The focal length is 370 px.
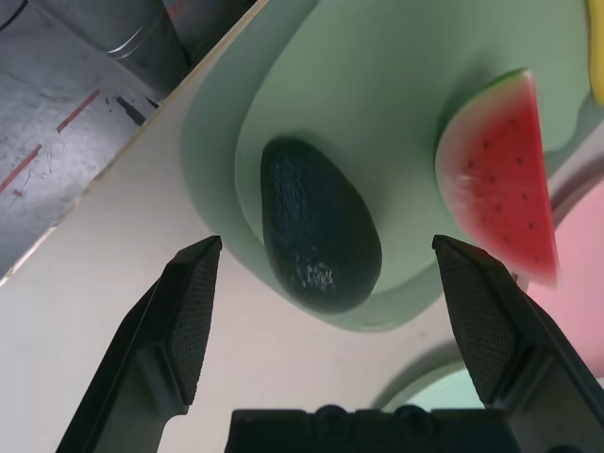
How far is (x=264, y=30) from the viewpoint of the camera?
0.190 metres

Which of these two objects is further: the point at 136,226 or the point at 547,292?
the point at 547,292

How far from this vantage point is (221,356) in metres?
0.231

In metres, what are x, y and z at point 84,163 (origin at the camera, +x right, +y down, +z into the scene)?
(-0.499, -0.147, 0.866)

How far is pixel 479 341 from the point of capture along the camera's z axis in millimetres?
94

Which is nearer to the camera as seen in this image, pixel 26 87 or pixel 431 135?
pixel 431 135

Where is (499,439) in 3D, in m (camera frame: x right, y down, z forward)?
(0.032, 0.034, 0.058)

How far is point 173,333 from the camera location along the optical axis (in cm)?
8.2

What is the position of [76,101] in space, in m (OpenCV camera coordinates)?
(-0.494, -0.280, 0.826)

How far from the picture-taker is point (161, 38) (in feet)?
1.325

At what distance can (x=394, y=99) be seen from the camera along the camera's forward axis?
0.215m

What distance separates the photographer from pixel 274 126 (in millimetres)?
202

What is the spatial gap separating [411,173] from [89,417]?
208 mm

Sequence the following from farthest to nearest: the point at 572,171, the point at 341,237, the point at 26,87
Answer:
the point at 26,87, the point at 572,171, the point at 341,237

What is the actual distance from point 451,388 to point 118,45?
42.7cm

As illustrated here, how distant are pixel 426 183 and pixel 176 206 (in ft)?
0.497

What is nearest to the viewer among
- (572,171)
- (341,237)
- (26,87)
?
(341,237)

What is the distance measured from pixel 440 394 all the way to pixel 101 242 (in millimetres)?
252

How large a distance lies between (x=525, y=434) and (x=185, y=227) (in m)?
0.174

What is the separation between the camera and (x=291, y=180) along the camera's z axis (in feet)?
0.603

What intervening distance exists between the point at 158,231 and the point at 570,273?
0.290 meters

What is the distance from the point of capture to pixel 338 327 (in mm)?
245

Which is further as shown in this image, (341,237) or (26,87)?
(26,87)
